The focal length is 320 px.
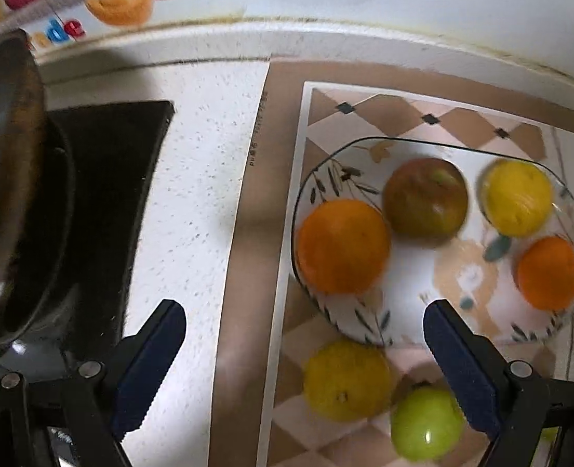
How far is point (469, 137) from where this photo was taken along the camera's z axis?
259 mm

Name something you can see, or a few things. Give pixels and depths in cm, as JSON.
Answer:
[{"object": "yellow citrus", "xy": [516, 196], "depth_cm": 18.4}, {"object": "red-brown apple", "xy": [426, 196], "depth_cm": 18.6}, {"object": "black stove", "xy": [114, 182], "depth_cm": 27.4}, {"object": "flower-patterned plate", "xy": [409, 274], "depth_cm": 23.0}]

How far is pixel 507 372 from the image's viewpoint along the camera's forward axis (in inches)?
2.53

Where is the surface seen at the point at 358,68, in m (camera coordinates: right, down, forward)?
(0.071, -0.164, 0.282)

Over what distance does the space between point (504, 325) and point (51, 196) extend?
369 mm

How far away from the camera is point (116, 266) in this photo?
255 mm

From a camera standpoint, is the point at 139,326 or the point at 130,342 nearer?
the point at 130,342

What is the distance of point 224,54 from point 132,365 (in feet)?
1.024

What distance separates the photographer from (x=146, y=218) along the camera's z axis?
268mm

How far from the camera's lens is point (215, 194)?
266 mm

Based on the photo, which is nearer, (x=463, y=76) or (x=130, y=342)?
(x=130, y=342)

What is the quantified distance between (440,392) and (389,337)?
57mm

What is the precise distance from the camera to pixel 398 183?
0.198 m

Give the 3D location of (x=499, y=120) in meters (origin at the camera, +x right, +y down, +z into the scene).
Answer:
(0.218, -0.113, 0.260)

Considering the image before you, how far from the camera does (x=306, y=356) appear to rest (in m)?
0.231

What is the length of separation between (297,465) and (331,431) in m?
0.042

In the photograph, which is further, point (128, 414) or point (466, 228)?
point (466, 228)

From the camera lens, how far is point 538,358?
0.207m
